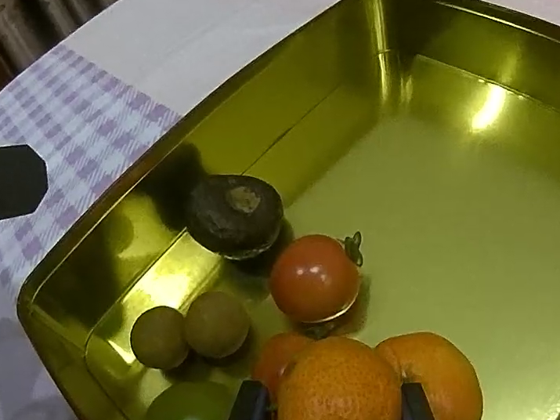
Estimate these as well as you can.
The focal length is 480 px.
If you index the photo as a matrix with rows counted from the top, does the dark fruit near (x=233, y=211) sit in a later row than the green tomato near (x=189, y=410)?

No.

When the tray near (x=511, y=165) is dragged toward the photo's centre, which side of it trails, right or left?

Right.

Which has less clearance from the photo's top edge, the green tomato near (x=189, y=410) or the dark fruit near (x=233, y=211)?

The dark fruit.

